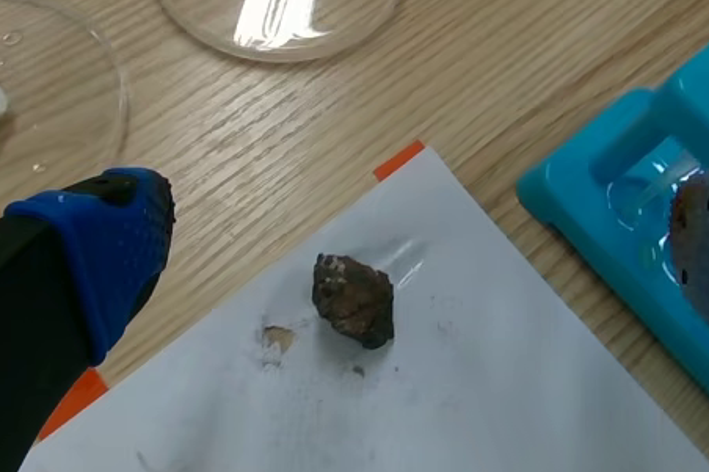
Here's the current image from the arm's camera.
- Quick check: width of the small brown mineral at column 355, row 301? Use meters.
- About 0.021 meters across.
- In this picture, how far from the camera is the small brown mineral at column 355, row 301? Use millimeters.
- I'd say 157 millimeters.
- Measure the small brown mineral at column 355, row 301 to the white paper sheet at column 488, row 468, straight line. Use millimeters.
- approx 58 millimeters
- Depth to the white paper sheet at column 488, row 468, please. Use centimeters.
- It's roughly 16.4 centimeters from the lens.
